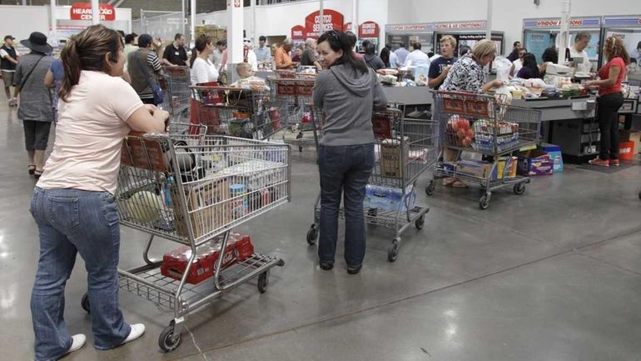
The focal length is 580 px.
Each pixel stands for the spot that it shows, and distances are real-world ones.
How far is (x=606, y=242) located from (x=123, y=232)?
13.5ft

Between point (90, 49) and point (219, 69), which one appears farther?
point (219, 69)

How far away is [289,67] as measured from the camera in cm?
1244

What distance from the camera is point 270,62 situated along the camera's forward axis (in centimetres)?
1547

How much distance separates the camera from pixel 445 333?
10.9 ft

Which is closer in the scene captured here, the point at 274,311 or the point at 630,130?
the point at 274,311

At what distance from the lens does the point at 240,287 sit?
3.88m

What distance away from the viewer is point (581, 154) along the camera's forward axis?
26.8ft

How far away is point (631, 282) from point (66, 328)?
3677mm

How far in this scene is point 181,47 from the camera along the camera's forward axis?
41.2 ft

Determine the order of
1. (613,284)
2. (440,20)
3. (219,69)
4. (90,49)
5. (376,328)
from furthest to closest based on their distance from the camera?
1. (440,20)
2. (219,69)
3. (613,284)
4. (376,328)
5. (90,49)

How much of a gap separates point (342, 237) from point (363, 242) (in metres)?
0.83

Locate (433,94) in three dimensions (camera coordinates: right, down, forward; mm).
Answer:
(1176, -894, 6074)

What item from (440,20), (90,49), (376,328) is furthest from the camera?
(440,20)

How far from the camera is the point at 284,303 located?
3633 mm

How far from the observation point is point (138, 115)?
2.66 meters

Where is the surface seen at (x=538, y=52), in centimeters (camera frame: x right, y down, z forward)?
(609, -358, 1628)

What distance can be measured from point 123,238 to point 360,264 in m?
2.03

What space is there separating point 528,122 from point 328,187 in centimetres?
349

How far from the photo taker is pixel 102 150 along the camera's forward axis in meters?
2.68

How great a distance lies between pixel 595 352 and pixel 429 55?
1429 cm

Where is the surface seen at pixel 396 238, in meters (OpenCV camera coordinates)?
(0.58, 0.44, 4.42)
